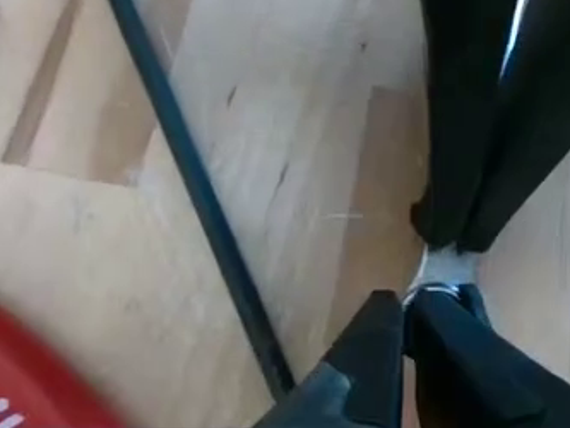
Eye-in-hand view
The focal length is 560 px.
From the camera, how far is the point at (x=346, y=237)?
3.9 inches

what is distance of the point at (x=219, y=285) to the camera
3.9 inches

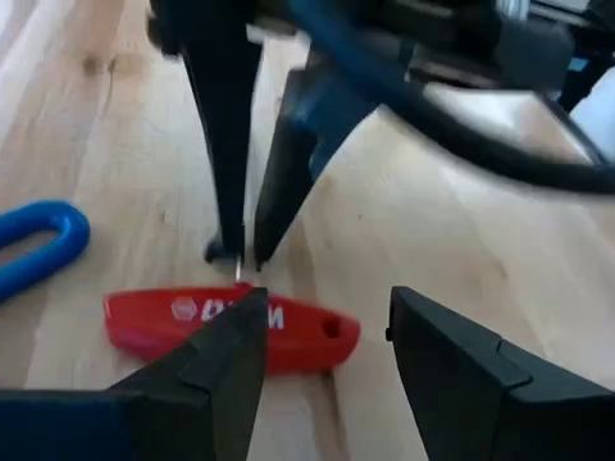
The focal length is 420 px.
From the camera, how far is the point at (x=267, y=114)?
8.6 inches

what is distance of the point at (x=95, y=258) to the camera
5.3 inches

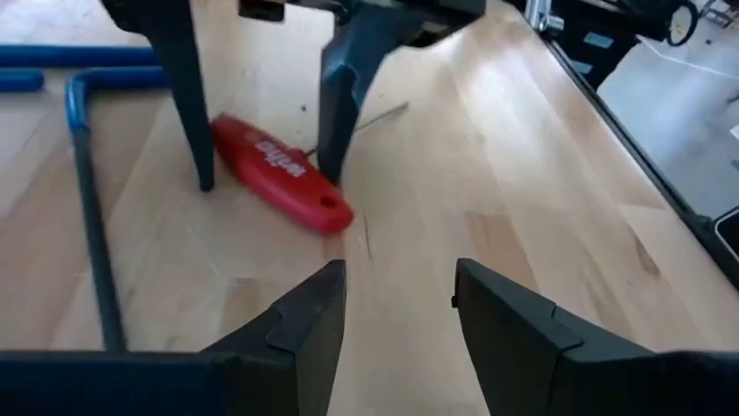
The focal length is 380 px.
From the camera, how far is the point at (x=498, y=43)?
14.1 inches

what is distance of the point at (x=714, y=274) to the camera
8.5 inches

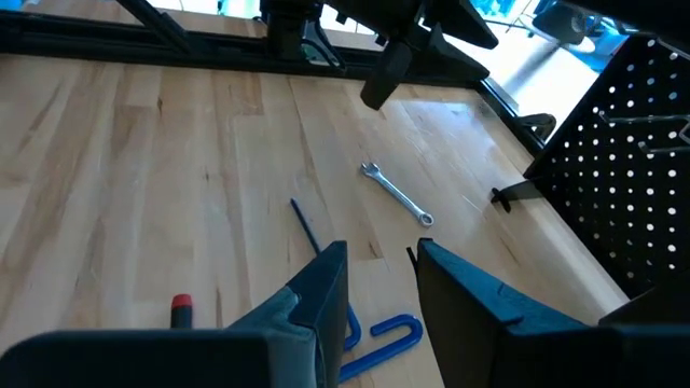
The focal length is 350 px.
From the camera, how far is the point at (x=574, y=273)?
15.5 inches

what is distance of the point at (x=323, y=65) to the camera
21.6 inches

